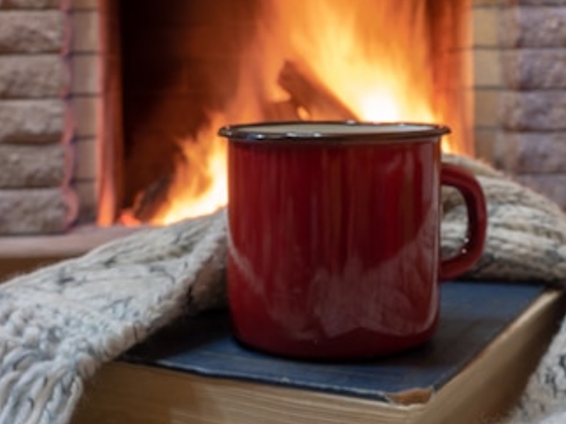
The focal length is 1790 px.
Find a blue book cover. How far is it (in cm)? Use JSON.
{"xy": [354, 379], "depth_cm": 66.9}
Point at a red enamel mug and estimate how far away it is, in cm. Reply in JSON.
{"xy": [340, 237], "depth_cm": 68.2}
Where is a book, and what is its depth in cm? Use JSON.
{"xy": [312, 393], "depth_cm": 66.2}
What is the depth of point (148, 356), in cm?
69.2
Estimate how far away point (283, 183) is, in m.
0.682
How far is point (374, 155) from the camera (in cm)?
67.9
